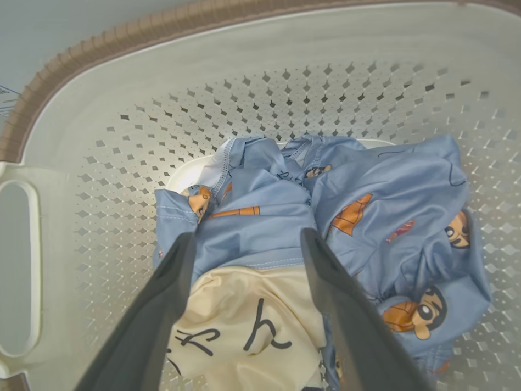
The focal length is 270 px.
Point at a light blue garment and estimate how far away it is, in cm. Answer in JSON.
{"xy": [306, 183], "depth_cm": 21.2}
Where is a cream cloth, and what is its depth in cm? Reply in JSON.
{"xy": [250, 303], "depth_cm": 17.5}
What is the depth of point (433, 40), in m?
0.12
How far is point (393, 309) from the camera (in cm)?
16.2
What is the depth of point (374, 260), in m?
0.18
